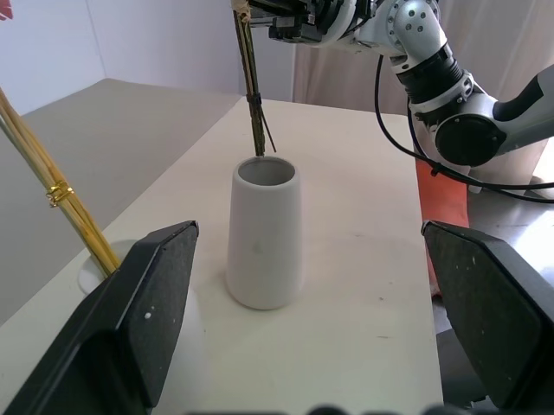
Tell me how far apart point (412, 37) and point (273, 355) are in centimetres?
32.9

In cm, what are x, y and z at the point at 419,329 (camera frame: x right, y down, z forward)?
(13.5, 11.4, 32.2)

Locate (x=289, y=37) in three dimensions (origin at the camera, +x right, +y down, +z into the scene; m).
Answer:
(0.011, -0.160, 0.310)

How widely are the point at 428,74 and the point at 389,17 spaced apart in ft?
0.23

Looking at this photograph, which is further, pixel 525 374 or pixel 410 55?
pixel 410 55

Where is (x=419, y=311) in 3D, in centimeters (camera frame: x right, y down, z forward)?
(14.2, 10.1, 33.8)

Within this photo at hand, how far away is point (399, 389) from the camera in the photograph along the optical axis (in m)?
0.28

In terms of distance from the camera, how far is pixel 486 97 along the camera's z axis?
13.84 inches

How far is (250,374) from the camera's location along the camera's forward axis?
0.931ft

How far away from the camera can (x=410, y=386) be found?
278 millimetres

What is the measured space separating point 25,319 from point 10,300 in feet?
0.12

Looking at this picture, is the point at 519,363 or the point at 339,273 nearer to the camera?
the point at 519,363

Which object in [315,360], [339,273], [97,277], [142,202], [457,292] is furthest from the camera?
[142,202]

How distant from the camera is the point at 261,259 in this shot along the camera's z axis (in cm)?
29.8

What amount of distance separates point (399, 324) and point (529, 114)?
23.8 cm

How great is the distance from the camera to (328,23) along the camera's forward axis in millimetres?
310

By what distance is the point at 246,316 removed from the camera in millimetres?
330

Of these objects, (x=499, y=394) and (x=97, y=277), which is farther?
(x=97, y=277)

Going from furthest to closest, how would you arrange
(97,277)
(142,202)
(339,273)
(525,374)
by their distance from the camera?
(142,202) → (339,273) → (97,277) → (525,374)

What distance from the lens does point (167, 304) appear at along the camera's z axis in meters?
0.08

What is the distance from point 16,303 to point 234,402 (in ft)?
0.81

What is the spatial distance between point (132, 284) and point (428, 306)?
13.47 inches

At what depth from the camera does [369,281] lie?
1.209 feet
